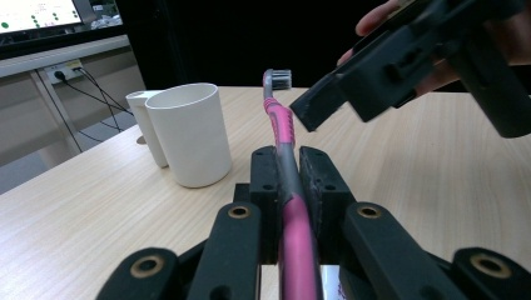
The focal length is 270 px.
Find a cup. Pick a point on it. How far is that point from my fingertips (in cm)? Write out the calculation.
Where the fingertips would meet: pixel (288, 168), depth ≈ 11.4 cm
Cup: pixel (184, 111), depth ≈ 25.2 cm
Ahead = object depth − fingertip depth = 25.2 − 11.4 = 13.8 cm
Right of the fingertips ≈ -8.5 cm
Down from the fingertips ≈ -4.3 cm
Straight-line distance = √(ahead² + right² + down²) = √(13.8² + (-8.5)² + (-4.3)²) = 16.8 cm
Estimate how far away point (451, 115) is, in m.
0.364
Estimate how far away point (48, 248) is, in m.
0.253
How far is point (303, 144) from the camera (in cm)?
35.4
